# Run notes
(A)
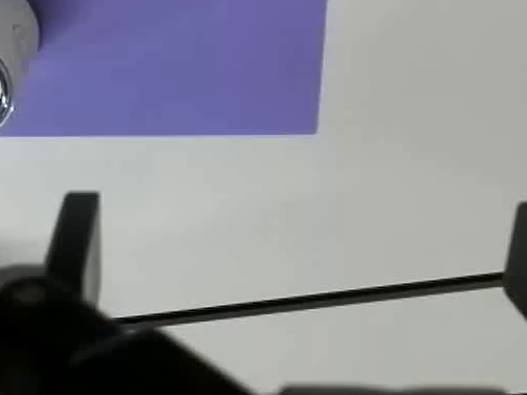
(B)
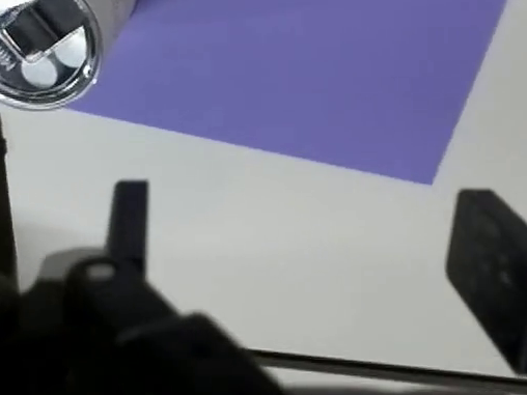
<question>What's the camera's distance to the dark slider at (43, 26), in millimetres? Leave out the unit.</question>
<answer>387</answer>
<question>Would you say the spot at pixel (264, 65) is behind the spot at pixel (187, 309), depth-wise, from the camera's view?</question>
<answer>No.</answer>
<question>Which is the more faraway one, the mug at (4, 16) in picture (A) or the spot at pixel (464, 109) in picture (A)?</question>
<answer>spot at pixel (464, 109) in picture (A)</answer>
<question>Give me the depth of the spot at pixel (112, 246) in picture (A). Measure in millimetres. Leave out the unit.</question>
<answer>706</answer>
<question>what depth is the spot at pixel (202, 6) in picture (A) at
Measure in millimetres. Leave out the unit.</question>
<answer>565</answer>
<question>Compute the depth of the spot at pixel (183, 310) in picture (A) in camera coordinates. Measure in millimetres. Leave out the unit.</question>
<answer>762</answer>
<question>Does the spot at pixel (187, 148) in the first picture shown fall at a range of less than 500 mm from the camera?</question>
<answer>No.</answer>
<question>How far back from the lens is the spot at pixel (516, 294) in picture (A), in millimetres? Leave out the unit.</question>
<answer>166</answer>
